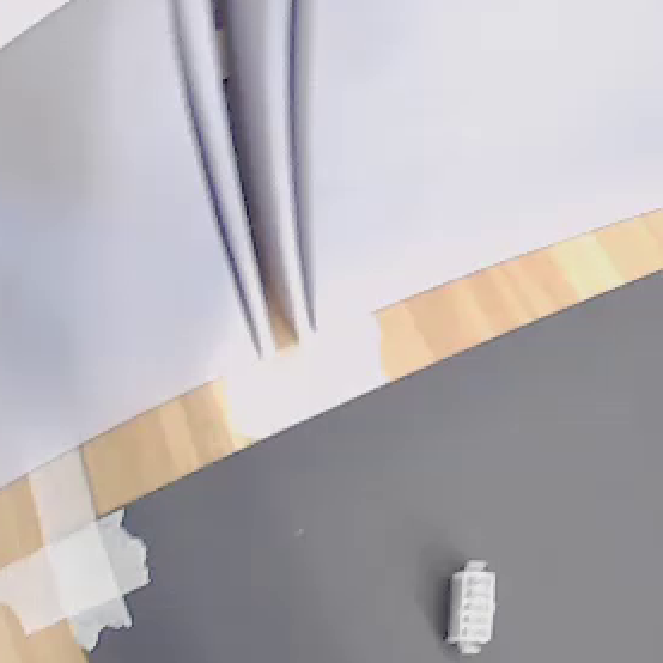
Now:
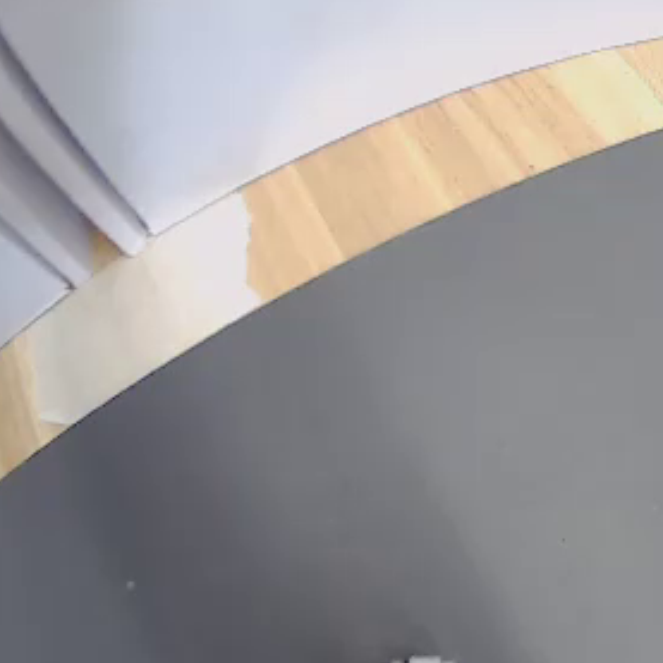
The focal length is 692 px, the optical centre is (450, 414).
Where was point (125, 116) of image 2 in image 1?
[338, 269]
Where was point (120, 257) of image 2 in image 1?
[295, 343]
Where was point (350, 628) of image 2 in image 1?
[431, 555]
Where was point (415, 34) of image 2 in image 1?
[481, 236]
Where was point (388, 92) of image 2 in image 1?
[460, 265]
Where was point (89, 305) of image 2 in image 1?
[273, 368]
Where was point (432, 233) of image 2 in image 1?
[480, 350]
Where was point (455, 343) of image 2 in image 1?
[491, 410]
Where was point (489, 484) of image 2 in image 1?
[507, 483]
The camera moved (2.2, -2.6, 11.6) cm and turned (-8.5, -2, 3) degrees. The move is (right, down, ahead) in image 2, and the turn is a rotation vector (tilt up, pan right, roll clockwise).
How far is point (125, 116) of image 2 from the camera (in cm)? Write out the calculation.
Same point in image 1: (338, 269)
Lens distortion: too large to triangulate
Estimated depth ≈ 8.5 cm
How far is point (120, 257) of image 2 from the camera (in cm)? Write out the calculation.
Same point in image 1: (295, 343)
Lens distortion: too large to triangulate
Estimated depth ≈ 13.0 cm
